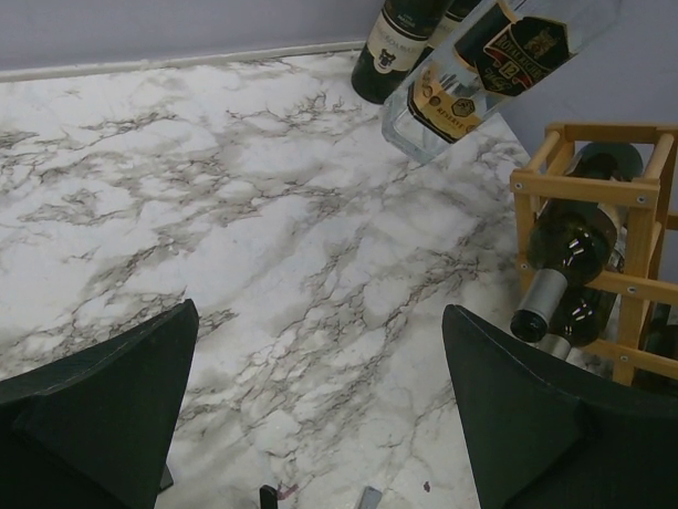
the wine rack near x=601, y=130 depth: 0.467 metres
the wine rack near x=601, y=130 → pixel x=222, y=414 length: 0.486 metres
pixel x=55, y=182 depth (from camera): 0.429 metres
pixel x=83, y=450 camera range: 0.081 metres
pixel x=400, y=111 distance to camera: 0.395 metres
lens-to-pixel x=222, y=414 distance: 0.392 metres
